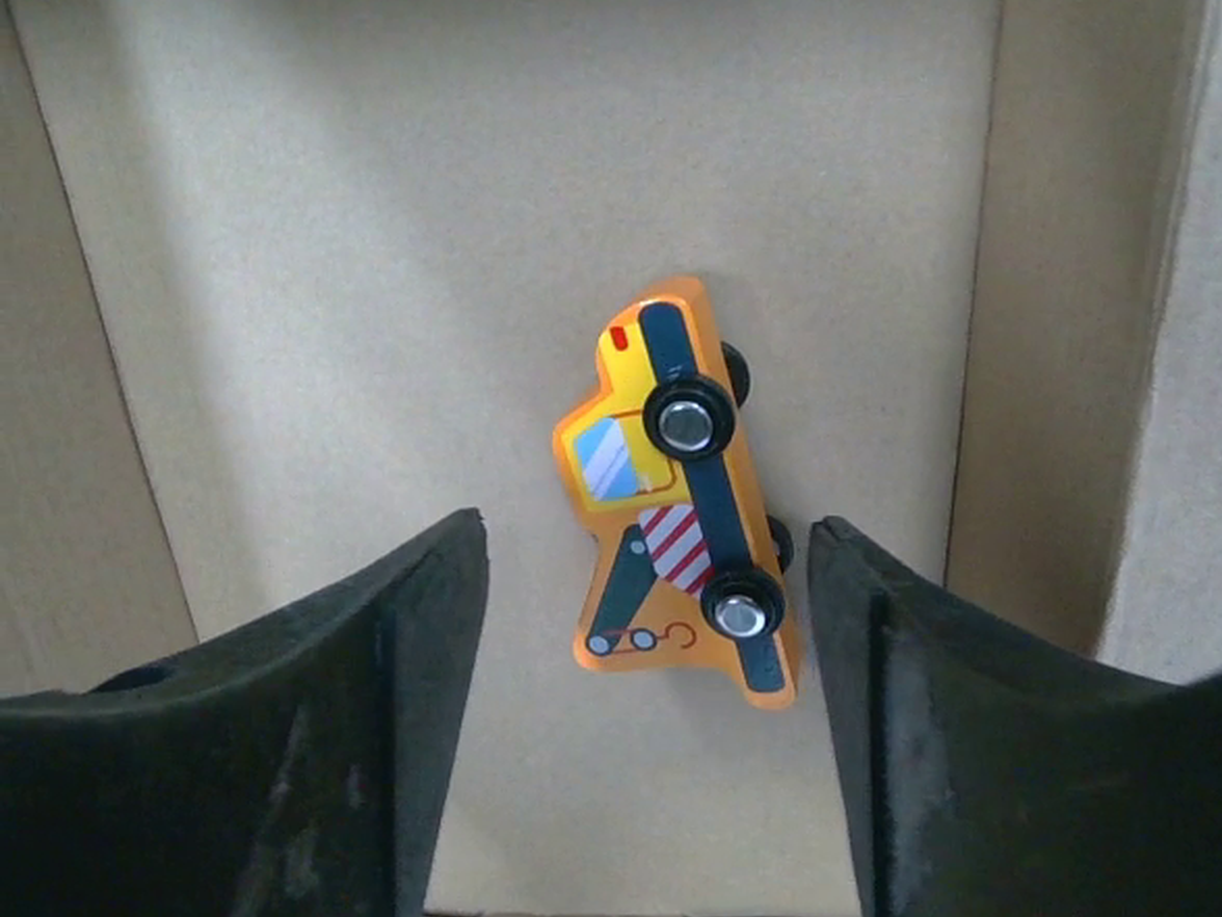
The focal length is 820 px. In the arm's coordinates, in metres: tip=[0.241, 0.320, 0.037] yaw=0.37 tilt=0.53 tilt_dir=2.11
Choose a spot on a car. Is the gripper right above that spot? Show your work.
Car: at (653, 460)
Where the gripper would land: (666, 510)
Gap right in the picture: about -0.002 m
Gap up in the picture: about 0.011 m
Picture right, in the arm's axes = (cos(yaw), sin(yaw)) = (cos(0.37), sin(0.37)) = (0.932, 0.362)
Picture up, in the arm's axes = (-sin(yaw), cos(yaw)) = (-0.362, 0.932)
Move = gap right * picture right + gap up * picture up = -0.002 * (0.932, 0.362) + 0.011 * (-0.362, 0.932) = (-0.006, 0.010) m
New position = tip + move = (0.241, 0.320) + (-0.006, 0.010) = (0.235, 0.330) m
Distance to move = sqrt((-0.006)^2 + 0.010^2) = 0.012 m
Lined up (within 0.02 m)? 0.012 < 0.02, so yes
